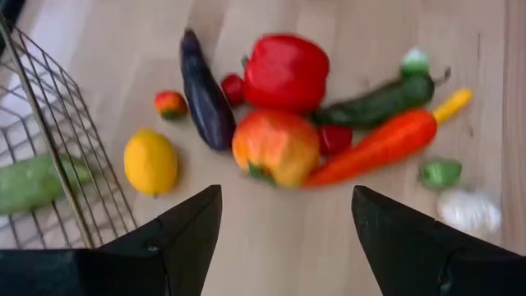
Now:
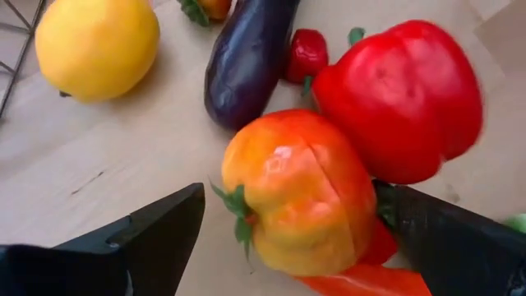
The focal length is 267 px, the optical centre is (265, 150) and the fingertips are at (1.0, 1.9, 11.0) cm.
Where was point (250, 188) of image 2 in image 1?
[252, 159]
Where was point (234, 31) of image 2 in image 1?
[195, 106]
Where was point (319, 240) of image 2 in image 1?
[290, 153]
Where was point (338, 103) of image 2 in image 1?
[259, 96]
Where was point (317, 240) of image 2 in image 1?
[290, 153]
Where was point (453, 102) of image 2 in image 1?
[301, 57]
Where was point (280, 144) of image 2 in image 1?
[247, 134]
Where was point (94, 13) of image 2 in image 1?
[142, 153]
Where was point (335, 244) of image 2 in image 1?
[299, 148]
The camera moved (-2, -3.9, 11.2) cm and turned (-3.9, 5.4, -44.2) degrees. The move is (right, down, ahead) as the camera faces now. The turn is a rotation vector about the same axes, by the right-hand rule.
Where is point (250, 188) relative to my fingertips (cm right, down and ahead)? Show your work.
In image 1: (252, 159)
Lens distortion: small
With the camera's turn undone = (252, 159) rotated by (3.9, -5.4, 44.2) degrees = (233, 122)
Parallax in y = 122 - 188 = -66 px
Pixels from centre = 122 - 150 = -28 px
Depth = (focal length * move down - pixels from centre * move ahead) / parallax = (267 * (-3.9) - (-28) * 11.2) / (-66) = (-1041.3 - (-313.6)) / (-66) = -727.7 / (-66) = 11.0 cm
Right of the camera = (x - centre x) * depth / focal length = (250 - 265) * 11.0 / 267 = -0.6 cm
Down from the camera = (y - centre y) * depth / focal length = (188 - 150) * 11.0 / 267 = 1.6 cm
From the fingertips = (right, down, depth) - fingertips = (-0.6, 1.6, 11.0) - (1.0, 1.9, 11.0) = (-1.6, -0.3, 0.0) cm
Is that point where the fingertips would close? yes
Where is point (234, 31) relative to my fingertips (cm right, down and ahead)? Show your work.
In image 1: (195, 106)
Lens distortion: small
With the camera's turn undone = (195, 106) rotated by (3.9, -5.4, 44.2) degrees = (228, 40)
Parallax in y = 40 - 31 = 9 px, too small to triangulate
Depth ≈ 14.2 cm
Right of the camera = (x - centre x) * depth / focal length = (234 - 265) * 14.2 / 267 = -1.6 cm
Down from the camera = (y - centre y) * depth / focal length = (31 - 150) * 14.2 / 267 = -6.3 cm
From the fingertips = (right, down, depth) - fingertips = (-1.6, -6.3, 14.2) - (1.0, 1.9, 11.0) = (-2.6, -8.2, 3.2) cm
Is that point where the fingertips would close? no
